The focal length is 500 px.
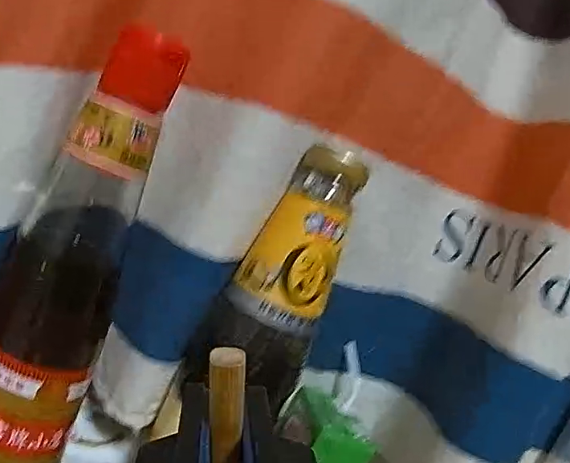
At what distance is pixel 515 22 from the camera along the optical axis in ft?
1.00

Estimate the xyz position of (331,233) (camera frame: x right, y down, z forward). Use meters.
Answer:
(0.023, 0.001, 0.239)

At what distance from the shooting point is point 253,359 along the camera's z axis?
23.3 cm

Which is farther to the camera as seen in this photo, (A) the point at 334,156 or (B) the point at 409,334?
(B) the point at 409,334

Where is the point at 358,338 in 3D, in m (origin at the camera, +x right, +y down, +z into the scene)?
(0.050, 0.071, 0.324)

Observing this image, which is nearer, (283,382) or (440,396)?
(283,382)

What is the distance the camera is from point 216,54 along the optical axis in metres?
0.24

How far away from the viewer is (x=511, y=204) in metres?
0.30

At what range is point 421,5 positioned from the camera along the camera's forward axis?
0.25 m

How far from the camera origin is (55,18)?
19.2 cm

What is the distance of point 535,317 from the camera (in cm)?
25.4

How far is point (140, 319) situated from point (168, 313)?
18mm

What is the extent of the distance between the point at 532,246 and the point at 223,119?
0.621ft

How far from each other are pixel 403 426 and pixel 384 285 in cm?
10.1

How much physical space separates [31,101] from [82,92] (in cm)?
2.4

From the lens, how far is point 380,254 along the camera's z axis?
30.7 centimetres

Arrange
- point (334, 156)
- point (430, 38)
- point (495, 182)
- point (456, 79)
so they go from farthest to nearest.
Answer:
1. point (495, 182)
2. point (456, 79)
3. point (430, 38)
4. point (334, 156)
